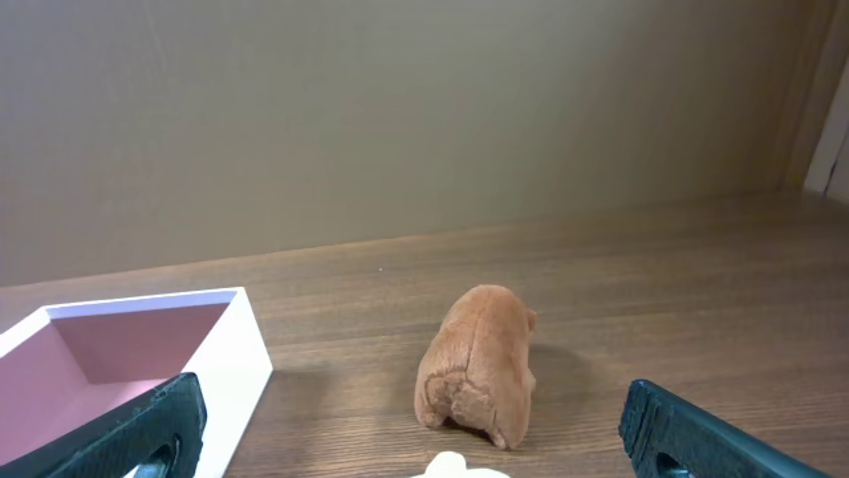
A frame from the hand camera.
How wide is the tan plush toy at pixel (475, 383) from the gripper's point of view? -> about 72 mm
